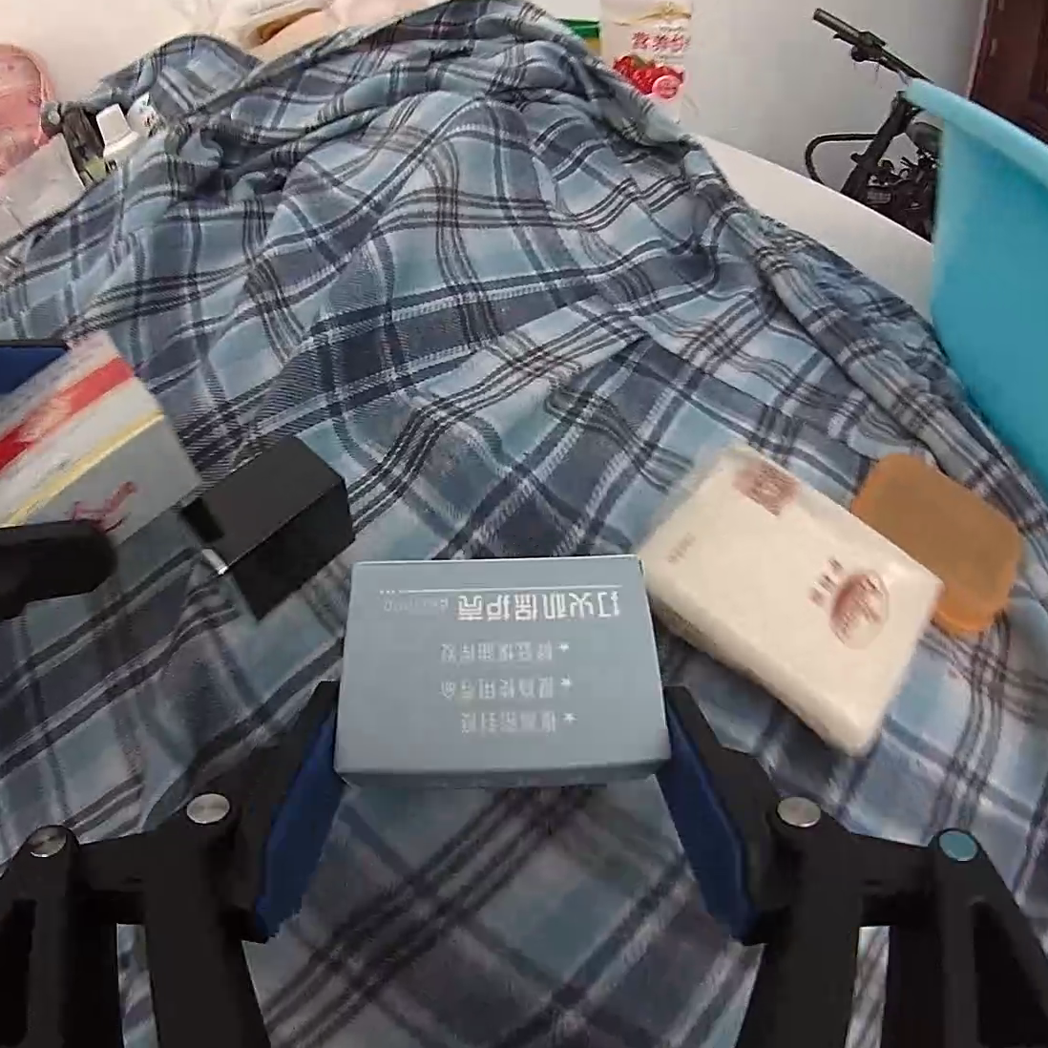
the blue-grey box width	6.0 centimeters
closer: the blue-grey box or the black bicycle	the blue-grey box
